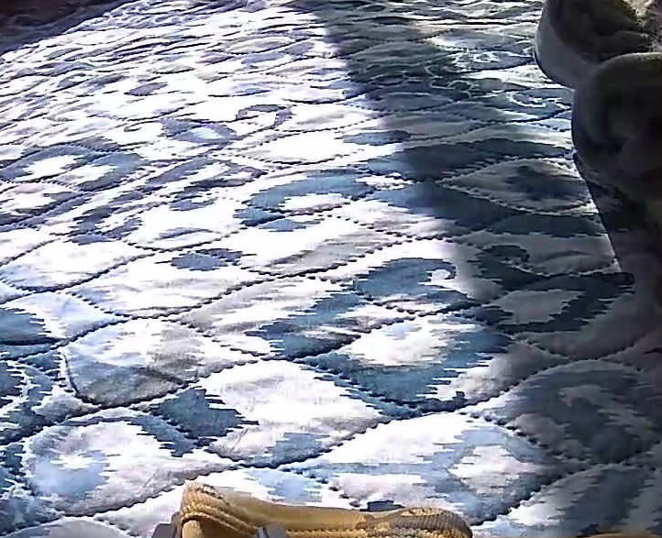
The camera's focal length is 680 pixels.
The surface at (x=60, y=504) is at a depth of 206 millimetres.
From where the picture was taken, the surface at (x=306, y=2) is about 642 millimetres away.
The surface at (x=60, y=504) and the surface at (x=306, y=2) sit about 560 millimetres from each other.
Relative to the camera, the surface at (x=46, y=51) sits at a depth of 655 millimetres.
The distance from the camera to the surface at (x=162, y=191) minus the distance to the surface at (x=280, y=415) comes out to 128 millimetres.
